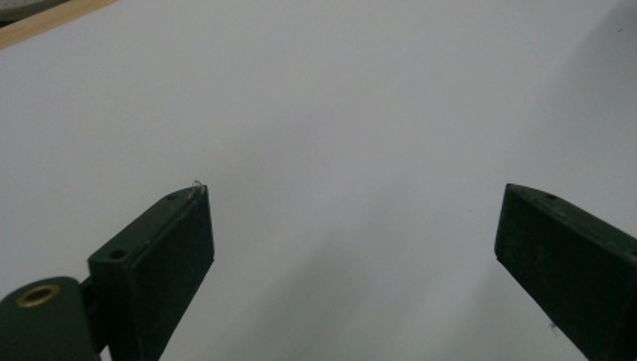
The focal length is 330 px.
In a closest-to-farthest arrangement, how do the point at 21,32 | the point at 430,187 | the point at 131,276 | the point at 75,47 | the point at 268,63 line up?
the point at 131,276, the point at 430,187, the point at 268,63, the point at 75,47, the point at 21,32

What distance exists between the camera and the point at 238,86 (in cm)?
22.0

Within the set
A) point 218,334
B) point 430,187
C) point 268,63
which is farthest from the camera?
point 268,63

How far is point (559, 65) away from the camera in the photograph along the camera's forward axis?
0.702 feet

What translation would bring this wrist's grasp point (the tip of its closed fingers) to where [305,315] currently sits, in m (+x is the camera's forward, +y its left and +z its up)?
(0.024, 0.015, -0.049)

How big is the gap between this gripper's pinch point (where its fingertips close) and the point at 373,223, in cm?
5.0

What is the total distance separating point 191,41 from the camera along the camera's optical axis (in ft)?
0.825

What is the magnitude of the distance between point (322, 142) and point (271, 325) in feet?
0.330

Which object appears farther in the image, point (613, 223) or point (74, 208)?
point (74, 208)

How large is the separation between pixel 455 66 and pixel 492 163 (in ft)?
0.264

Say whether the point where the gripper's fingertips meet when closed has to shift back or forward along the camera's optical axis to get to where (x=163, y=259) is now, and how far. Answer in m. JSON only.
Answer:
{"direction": "back", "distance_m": 0.043}

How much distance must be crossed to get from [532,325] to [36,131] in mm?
290

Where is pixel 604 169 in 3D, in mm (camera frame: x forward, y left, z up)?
(168, -149, 6)

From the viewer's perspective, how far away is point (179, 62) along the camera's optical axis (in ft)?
0.779

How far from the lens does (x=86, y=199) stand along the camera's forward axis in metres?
0.175

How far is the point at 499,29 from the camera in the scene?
0.240 metres

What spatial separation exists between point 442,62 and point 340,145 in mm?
101

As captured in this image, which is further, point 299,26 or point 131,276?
point 299,26

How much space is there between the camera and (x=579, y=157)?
0.568 ft

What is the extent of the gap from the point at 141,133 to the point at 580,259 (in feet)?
0.708

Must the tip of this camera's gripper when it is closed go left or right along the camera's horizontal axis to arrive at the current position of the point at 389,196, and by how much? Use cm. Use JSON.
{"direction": "right", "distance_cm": 2.7}

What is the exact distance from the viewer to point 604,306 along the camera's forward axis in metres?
0.064

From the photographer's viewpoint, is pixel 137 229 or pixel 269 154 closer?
pixel 137 229

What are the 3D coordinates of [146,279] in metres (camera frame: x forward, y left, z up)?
(0.065, 0.035, -0.020)

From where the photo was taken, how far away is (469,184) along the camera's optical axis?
16.8 cm

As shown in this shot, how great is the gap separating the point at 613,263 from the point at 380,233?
0.098 metres

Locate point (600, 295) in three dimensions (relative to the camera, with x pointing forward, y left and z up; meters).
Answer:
(0.065, -0.057, -0.023)
